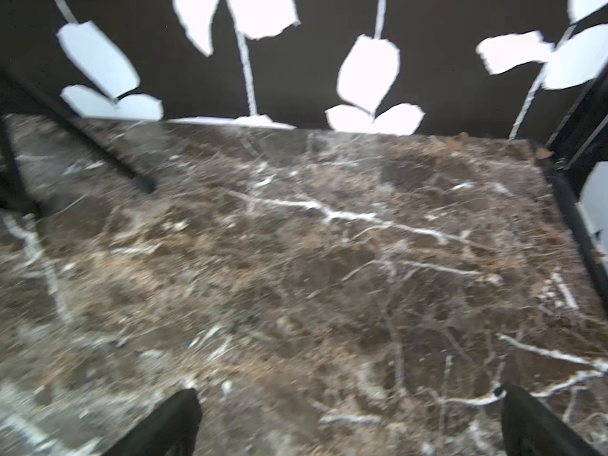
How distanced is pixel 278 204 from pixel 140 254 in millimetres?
151

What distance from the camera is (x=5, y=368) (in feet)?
0.935

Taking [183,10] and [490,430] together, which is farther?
[183,10]

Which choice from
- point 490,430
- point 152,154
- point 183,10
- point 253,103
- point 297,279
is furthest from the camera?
point 253,103

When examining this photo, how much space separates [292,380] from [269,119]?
348 mm

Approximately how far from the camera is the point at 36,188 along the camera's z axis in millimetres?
400

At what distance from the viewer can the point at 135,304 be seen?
30.7 centimetres

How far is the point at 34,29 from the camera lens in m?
0.436

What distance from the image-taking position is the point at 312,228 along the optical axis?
343 mm

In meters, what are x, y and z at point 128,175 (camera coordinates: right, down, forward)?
(-0.194, -0.055, 0.368)

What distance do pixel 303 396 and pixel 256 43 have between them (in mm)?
380

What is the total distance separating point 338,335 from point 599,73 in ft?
1.451

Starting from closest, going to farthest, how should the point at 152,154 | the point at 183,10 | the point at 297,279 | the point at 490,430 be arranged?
the point at 490,430
the point at 297,279
the point at 183,10
the point at 152,154

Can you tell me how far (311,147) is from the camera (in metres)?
0.418

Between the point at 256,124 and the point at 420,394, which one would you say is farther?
the point at 256,124

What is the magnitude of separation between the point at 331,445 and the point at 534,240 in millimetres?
297

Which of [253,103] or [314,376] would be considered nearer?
[314,376]

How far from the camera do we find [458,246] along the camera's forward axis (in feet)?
1.040

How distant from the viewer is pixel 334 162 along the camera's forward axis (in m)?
0.401

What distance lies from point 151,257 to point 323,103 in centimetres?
28.8

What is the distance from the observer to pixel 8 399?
0.271m

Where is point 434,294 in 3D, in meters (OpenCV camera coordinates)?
(0.133, 0.063, 0.289)

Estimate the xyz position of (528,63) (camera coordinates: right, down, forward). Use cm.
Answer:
(28.3, -19.3, 34.3)
